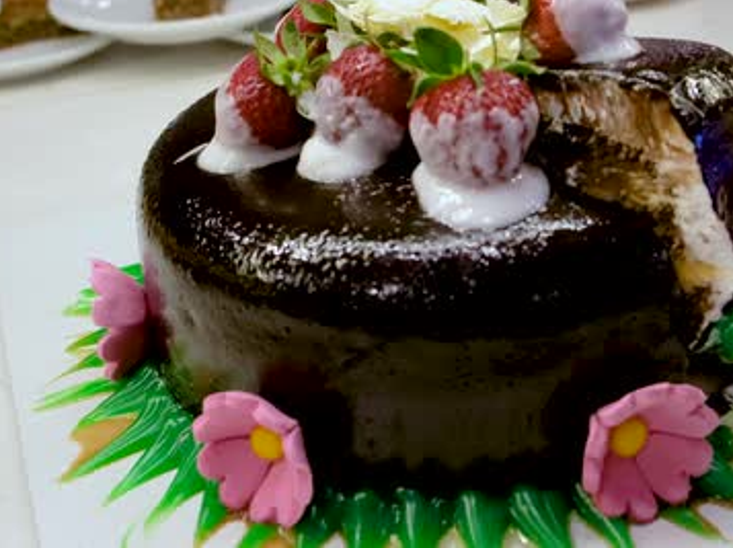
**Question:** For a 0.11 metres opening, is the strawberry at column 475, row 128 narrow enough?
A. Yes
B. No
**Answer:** A

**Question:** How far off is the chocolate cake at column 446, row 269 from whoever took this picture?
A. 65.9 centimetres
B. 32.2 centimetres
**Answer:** A

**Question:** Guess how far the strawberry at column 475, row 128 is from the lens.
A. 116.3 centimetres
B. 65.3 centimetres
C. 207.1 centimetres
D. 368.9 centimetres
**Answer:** B

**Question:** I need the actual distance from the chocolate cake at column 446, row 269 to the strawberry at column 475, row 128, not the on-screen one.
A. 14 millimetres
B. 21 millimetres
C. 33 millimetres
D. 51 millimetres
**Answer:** D

